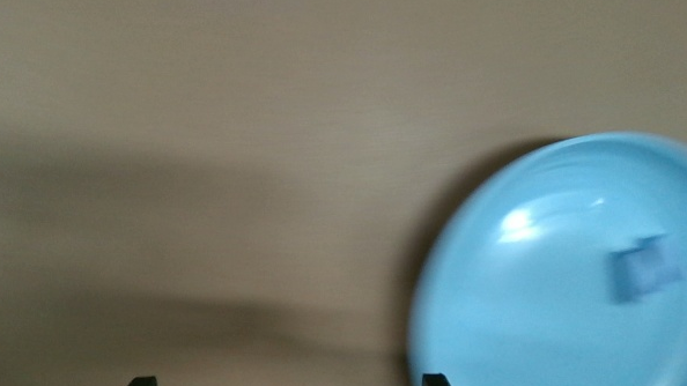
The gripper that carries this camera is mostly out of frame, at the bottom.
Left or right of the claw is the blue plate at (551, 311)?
right
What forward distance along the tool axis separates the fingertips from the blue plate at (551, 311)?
76 millimetres
